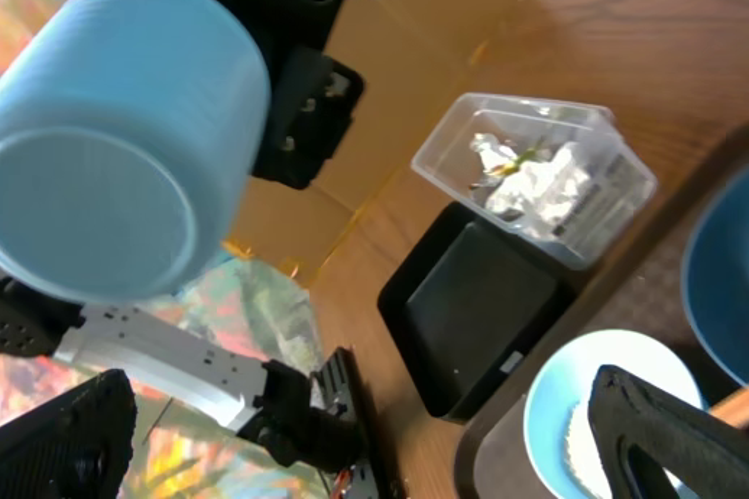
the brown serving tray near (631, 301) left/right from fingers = 226 mm right
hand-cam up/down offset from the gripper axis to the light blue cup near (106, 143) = 49 mm up
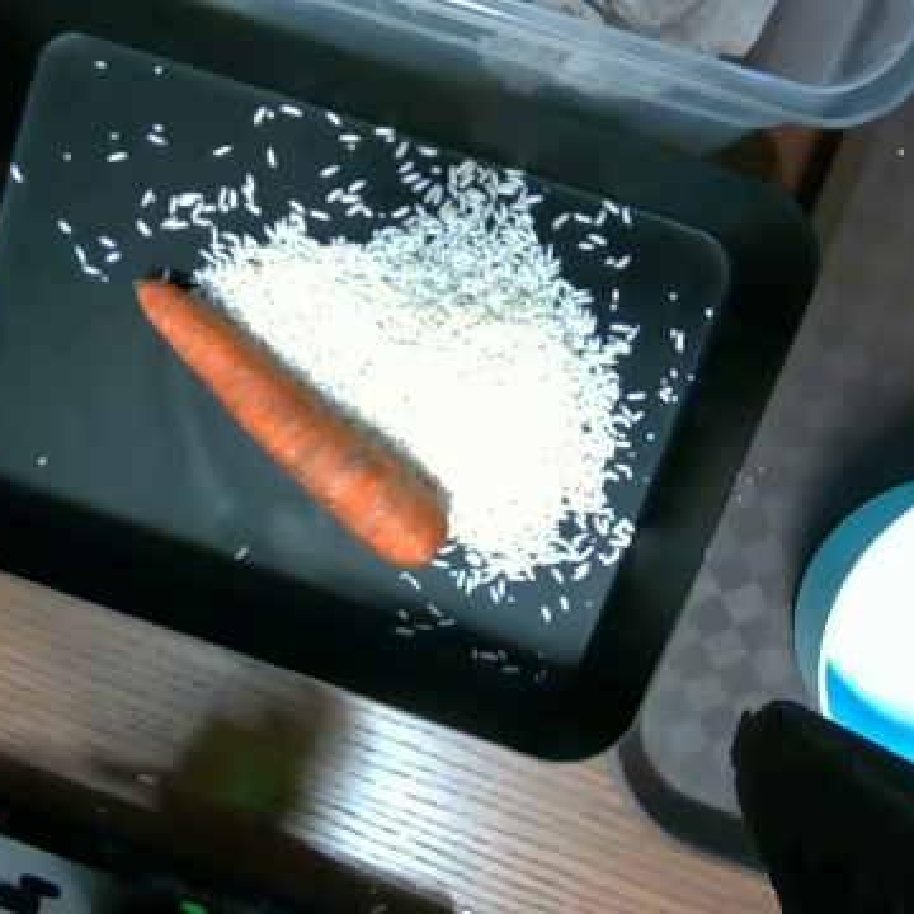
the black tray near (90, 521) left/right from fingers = 92 mm left
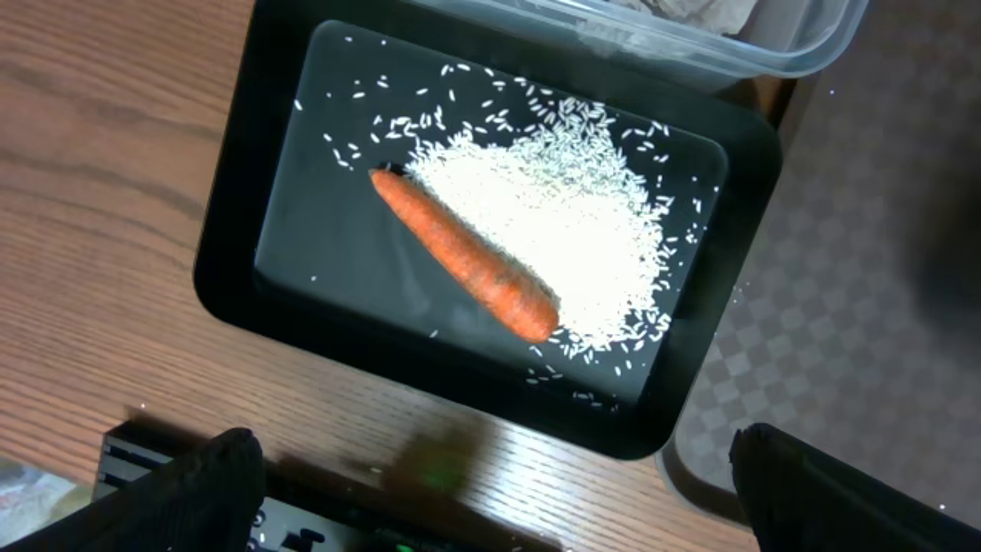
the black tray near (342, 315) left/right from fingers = 92 mm left
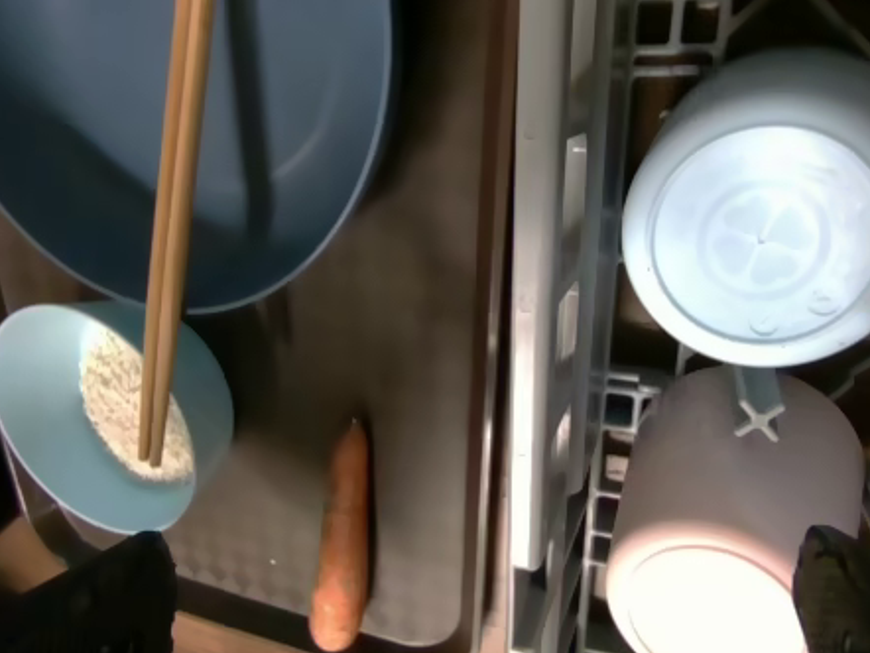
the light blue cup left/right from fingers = 200 mm left
